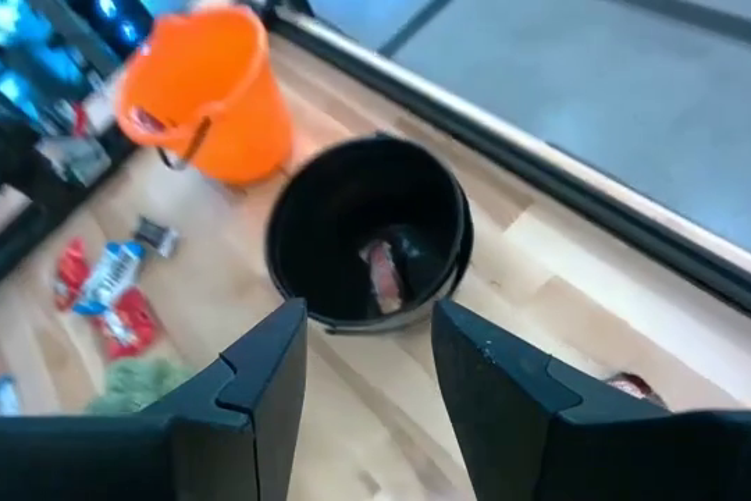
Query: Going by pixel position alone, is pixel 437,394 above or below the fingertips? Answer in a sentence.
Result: Pixel 437,394 appears below the fingertips in the picture.
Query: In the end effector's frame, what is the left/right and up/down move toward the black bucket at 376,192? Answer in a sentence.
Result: The in-plane displacement from the gripper axis to the black bucket at 376,192 amounts to 2.2 centimetres to the right and 3.7 centimetres down.
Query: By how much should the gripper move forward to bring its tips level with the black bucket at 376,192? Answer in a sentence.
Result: Depth-wise, along the approach, the black bucket at 376,192 lies in front of the fingers by 28.4 centimetres.
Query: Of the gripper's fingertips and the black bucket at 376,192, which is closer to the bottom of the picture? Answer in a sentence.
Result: The gripper's fingertips are closer to the bottom edge than the black bucket at 376,192.
